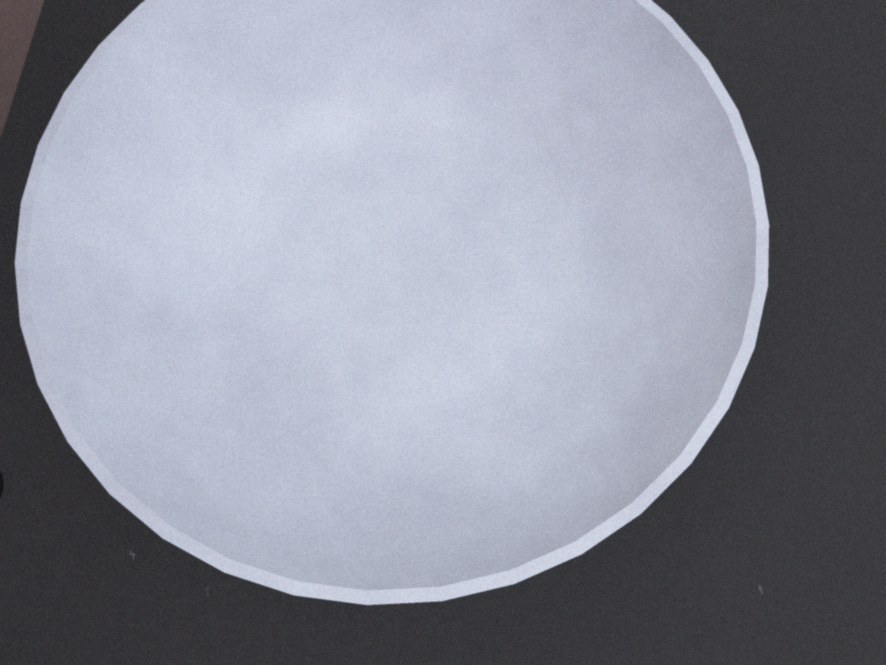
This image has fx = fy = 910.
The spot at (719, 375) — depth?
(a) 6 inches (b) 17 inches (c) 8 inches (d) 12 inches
c
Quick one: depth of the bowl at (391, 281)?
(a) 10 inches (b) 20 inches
a
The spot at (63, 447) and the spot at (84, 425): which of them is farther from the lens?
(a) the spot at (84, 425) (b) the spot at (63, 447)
b
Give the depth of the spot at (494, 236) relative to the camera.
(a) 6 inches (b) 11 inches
b
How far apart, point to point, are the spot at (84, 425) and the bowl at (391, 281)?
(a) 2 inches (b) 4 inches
b
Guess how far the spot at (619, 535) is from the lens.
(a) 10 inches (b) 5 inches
a
